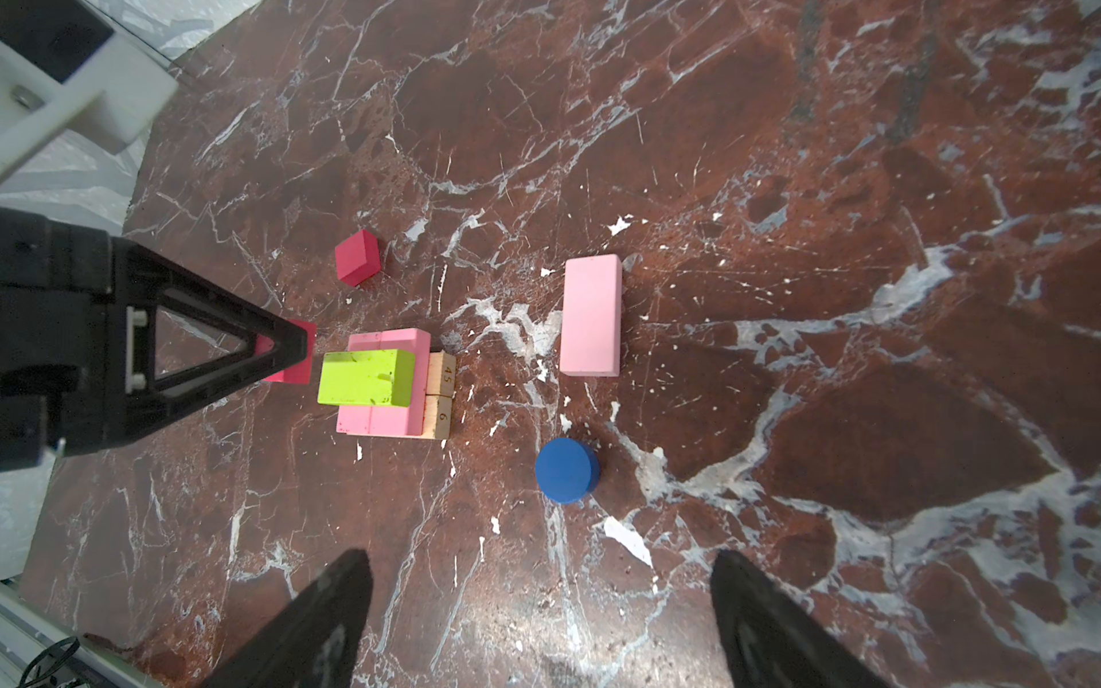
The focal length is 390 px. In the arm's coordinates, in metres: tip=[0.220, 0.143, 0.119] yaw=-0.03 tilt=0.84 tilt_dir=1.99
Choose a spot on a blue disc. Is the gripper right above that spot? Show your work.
Blue disc: pixel (566, 470)
Spot straight below the gripper: (632, 513)
Offset right in the image ~ -0.028 m
Offset up in the image ~ 0.019 m
Image right, in the arm's axes = (cos(yaw), sin(yaw)) = (cos(-0.03), sin(-0.03)) = (1.000, -0.030)
Image up, in the arm's axes = (-sin(yaw), cos(yaw)) = (0.030, 1.000)
Move = offset right * image right + offset up * image up = -0.028 * (1.000, -0.030) + 0.019 * (0.030, 1.000) = (-0.027, 0.020) m
New position = tip + move = (0.220, 0.143) + (-0.027, 0.020) = (0.193, 0.163) m
Distance to move = sqrt((-0.027)**2 + 0.020**2) = 0.034 m
Lined up (within 0.02 m)? 0.034 >= 0.02, so no
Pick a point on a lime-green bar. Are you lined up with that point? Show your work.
Lime-green bar: pixel (366, 376)
Spot straight below the gripper: (632, 513)
Offset right in the image ~ -0.137 m
Offset up in the image ~ 0.069 m
Image right, in the arm's axes = (cos(yaw), sin(yaw)) = (cos(-0.03), sin(-0.03)) = (1.000, -0.030)
Image up, in the arm's axes = (-sin(yaw), cos(yaw)) = (0.030, 1.000)
Move = offset right * image right + offset up * image up = -0.137 * (1.000, -0.030) + 0.069 * (0.030, 1.000) = (-0.135, 0.073) m
New position = tip + move = (0.220, 0.143) + (-0.135, 0.073) = (0.085, 0.216) m
Distance to move = sqrt((-0.135)**2 + 0.073**2) = 0.153 m
Lined up (within 0.02 m)? 0.153 >= 0.02, so no
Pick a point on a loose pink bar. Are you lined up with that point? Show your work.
Loose pink bar: pixel (591, 314)
Spot straight below the gripper: (632, 513)
Offset right in the image ~ -0.011 m
Offset up in the image ~ 0.095 m
Image right, in the arm's axes = (cos(yaw), sin(yaw)) = (cos(-0.03), sin(-0.03)) = (1.000, -0.030)
Image up, in the arm's axes = (-sin(yaw), cos(yaw)) = (0.030, 1.000)
Move = offset right * image right + offset up * image up = -0.011 * (1.000, -0.030) + 0.095 * (0.030, 1.000) = (-0.008, 0.095) m
New position = tip + move = (0.220, 0.143) + (-0.008, 0.095) = (0.212, 0.238) m
Distance to move = sqrt((-0.008)**2 + 0.095**2) = 0.095 m
Lined up (within 0.02 m)? 0.095 >= 0.02, so no
